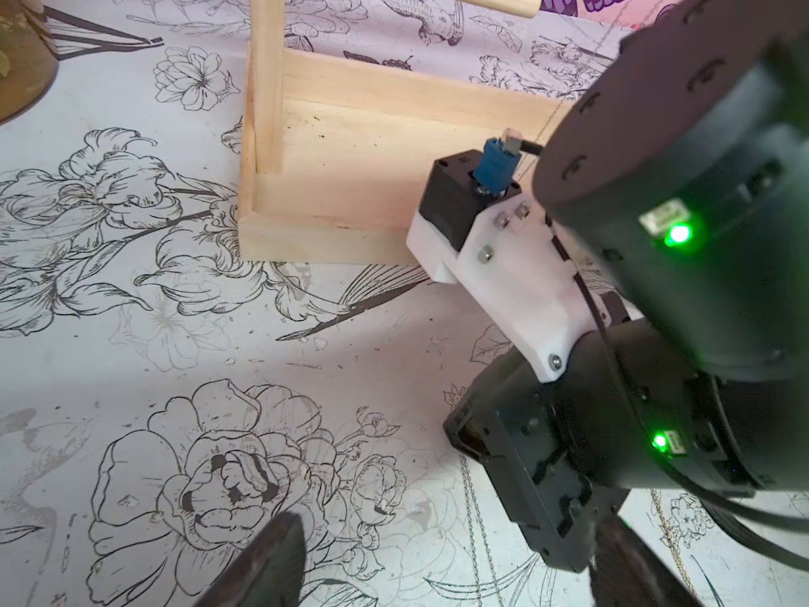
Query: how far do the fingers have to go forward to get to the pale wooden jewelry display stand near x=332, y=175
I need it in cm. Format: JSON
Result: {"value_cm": 26.1}
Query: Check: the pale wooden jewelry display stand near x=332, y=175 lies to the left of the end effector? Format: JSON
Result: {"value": true}
